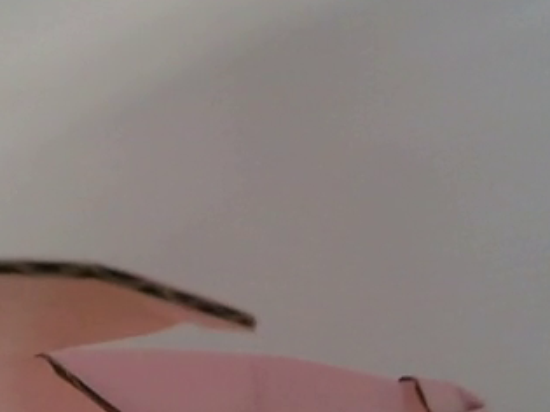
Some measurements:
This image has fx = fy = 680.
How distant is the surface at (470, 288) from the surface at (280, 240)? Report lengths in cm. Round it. That's roughly 8 centimeters.
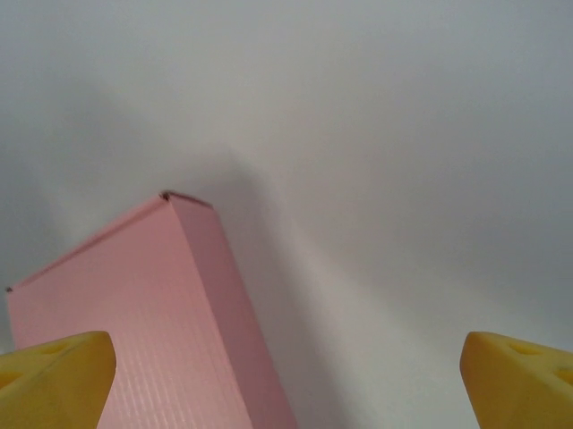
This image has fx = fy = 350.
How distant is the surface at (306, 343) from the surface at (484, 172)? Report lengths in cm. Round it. That's roughly 11 centimeters.
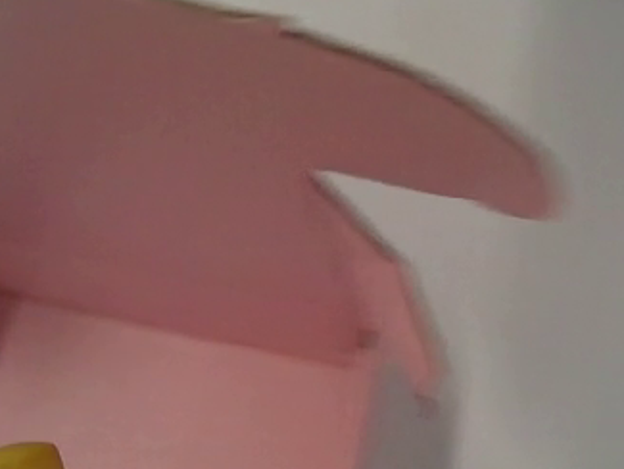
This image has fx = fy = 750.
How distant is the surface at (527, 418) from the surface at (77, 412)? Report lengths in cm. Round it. That's roughly 14 centimeters.
